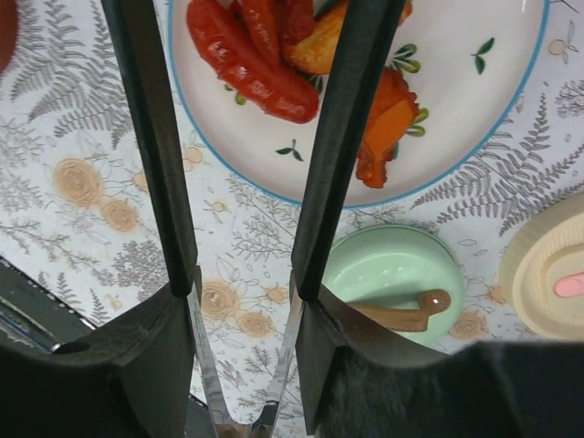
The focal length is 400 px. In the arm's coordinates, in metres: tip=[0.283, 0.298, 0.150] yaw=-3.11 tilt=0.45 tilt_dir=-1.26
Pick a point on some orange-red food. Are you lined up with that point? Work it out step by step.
Orange-red food: pixel (266, 82)
Going straight down, the gripper lands at: (273, 168)
Offset right in the image ~ -0.003 m
Offset up in the image ~ 0.057 m
Image right, in the arm's axes = (cos(yaw), sin(yaw)) = (cos(-3.11), sin(-3.11)) = (-1.000, -0.032)
Image up, in the arm's axes = (-sin(yaw), cos(yaw)) = (0.032, -1.000)
Move = offset right * image right + offset up * image up = -0.003 * (-1.000, -0.032) + 0.057 * (0.032, -1.000) = (0.005, -0.057) m
Goal = tip + move = (0.283, 0.298) + (0.005, -0.057) = (0.288, 0.241) m
Length of the move = sqrt(0.005**2 + (-0.057)**2) = 0.057 m
Lined up (within 0.02 m)? 0.057 >= 0.02, so no
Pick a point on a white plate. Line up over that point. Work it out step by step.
White plate: pixel (467, 96)
Going straight down, the gripper lands at: (273, 168)
Offset right in the image ~ 0.116 m
Offset up in the image ~ 0.047 m
Image right, in the arm's axes = (cos(yaw), sin(yaw)) = (cos(-3.11), sin(-3.11)) = (-1.000, -0.032)
Image up, in the arm's axes = (-sin(yaw), cos(yaw)) = (0.032, -1.000)
Move = offset right * image right + offset up * image up = 0.116 * (-1.000, -0.032) + 0.047 * (0.032, -1.000) = (-0.114, -0.051) m
Goal = tip + move = (0.283, 0.298) + (-0.114, -0.051) = (0.169, 0.247) m
Length of the move = sqrt((-0.114)**2 + (-0.051)**2) = 0.125 m
Already lined up (within 0.02 m)? 0.125 >= 0.02, so no
